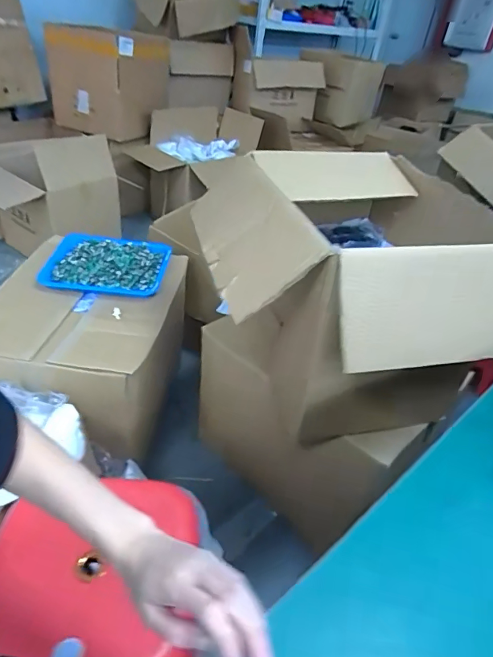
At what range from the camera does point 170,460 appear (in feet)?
4.416

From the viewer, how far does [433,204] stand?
3.326 feet

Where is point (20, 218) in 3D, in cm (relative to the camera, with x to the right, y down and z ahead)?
(-110.3, -53.4, 210.5)

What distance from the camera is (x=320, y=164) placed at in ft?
3.316

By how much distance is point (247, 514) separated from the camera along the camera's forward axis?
1.227 metres

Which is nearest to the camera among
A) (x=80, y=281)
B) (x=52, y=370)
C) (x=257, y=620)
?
(x=257, y=620)

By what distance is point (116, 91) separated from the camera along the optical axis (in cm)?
231.7

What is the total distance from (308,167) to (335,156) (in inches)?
2.63

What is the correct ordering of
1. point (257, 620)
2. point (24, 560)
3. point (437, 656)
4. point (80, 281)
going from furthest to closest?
point (80, 281)
point (24, 560)
point (437, 656)
point (257, 620)

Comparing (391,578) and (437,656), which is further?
(391,578)

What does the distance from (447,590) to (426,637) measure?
47 mm

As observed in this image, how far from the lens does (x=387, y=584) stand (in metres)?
0.394

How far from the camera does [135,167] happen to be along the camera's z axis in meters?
2.376

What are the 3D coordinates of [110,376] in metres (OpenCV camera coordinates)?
(-0.303, 0.106, 0.965)

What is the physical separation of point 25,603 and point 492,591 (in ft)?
1.854

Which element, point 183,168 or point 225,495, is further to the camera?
point 183,168

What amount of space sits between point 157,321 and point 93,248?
341 mm

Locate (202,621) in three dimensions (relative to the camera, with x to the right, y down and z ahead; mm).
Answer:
(-32, 218, 321)

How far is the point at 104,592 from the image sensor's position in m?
0.599

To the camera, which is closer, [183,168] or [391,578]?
[391,578]

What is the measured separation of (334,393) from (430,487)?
325mm

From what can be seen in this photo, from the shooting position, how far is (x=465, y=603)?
1.265ft

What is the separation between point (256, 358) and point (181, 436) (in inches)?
18.99
